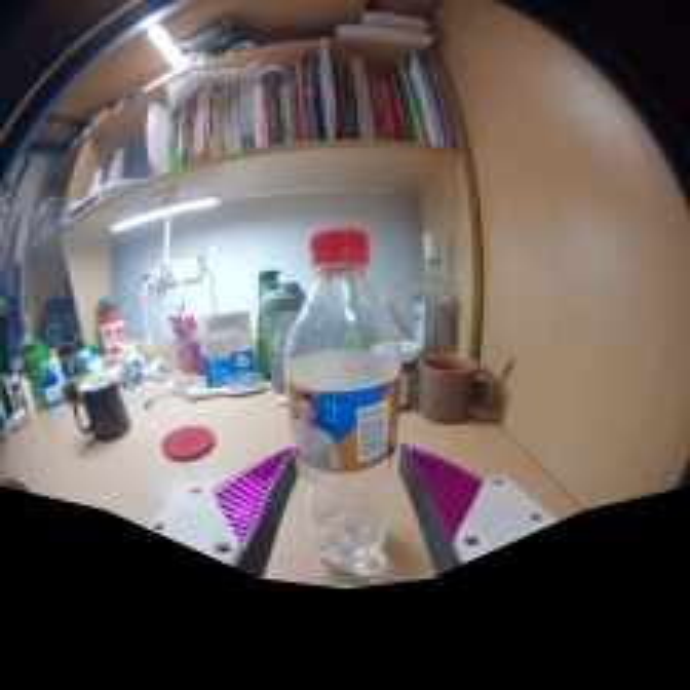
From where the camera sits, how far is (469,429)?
0.390 meters

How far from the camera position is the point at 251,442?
36.9 centimetres

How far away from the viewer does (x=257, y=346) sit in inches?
24.41

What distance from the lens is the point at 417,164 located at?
444 millimetres

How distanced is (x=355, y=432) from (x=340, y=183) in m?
0.630

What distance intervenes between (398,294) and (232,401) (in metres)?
0.565

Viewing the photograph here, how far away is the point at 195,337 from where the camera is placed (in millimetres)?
583

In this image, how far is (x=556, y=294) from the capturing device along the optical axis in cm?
25.0

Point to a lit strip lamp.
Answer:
(161,214)

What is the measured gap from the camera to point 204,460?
31.0 centimetres

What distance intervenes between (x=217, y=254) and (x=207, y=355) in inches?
14.90

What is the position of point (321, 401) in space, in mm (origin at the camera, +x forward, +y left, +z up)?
(115, 11, -25)

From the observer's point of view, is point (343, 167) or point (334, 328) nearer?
point (334, 328)

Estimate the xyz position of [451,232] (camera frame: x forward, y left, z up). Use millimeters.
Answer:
(494, -216, 229)

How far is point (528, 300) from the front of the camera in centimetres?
31.2

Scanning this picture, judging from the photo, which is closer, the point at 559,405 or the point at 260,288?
the point at 559,405

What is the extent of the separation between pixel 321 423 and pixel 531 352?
1.103 feet

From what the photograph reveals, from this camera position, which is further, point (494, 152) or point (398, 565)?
point (494, 152)
